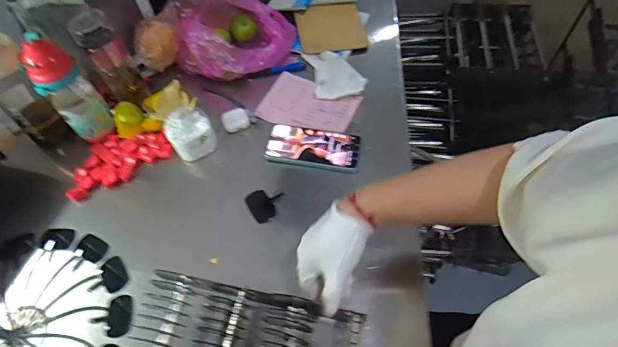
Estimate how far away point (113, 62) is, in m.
0.653
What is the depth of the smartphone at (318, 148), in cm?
65.5
